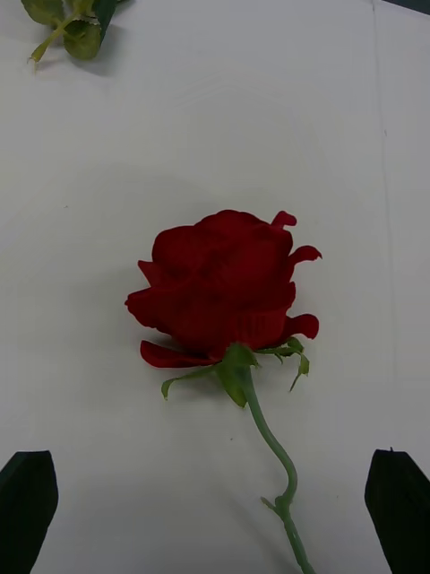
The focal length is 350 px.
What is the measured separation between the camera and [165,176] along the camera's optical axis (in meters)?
0.207

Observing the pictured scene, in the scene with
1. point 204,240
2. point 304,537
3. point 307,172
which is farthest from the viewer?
point 307,172

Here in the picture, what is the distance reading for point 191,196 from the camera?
0.209 metres

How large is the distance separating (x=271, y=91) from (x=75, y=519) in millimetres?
276

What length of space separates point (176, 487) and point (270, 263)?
0.417ft

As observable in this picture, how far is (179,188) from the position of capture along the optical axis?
0.208m

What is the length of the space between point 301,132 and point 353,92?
5.9cm

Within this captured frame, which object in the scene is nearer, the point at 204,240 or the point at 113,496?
the point at 204,240

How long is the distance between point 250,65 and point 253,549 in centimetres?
29.4

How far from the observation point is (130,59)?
0.215 m

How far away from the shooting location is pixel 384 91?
0.858 ft

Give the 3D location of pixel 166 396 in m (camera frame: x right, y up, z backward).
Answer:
(-0.025, -0.058, -0.184)

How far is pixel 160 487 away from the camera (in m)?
0.179

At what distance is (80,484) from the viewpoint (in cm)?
17.0

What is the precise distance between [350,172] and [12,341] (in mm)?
231

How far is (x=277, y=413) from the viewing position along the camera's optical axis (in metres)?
0.200

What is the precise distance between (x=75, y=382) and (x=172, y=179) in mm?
125

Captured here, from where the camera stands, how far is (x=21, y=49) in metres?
0.199

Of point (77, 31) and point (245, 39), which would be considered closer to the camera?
point (77, 31)

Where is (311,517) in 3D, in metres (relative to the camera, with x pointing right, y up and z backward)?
(0.055, -0.129, -0.195)

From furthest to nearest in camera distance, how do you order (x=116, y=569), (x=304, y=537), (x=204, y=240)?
(x=304, y=537), (x=116, y=569), (x=204, y=240)

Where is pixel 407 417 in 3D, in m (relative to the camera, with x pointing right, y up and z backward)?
(0.123, -0.082, -0.220)

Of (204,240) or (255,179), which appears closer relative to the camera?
(204,240)
